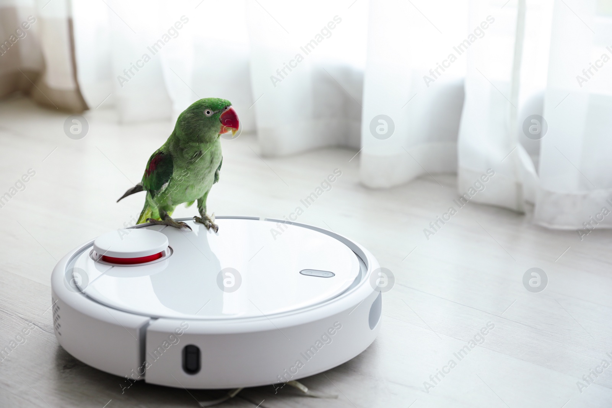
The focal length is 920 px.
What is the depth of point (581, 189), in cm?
140.5
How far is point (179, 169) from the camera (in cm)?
107.3
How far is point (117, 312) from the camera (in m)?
0.927
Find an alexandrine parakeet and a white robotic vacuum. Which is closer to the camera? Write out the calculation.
Alexandrine parakeet: pixel (186, 164), depth ~ 107.0 cm
White robotic vacuum: pixel (215, 302), depth ~ 95.3 cm
Depths: 95.3 < 107.0
Closer to the camera: white robotic vacuum
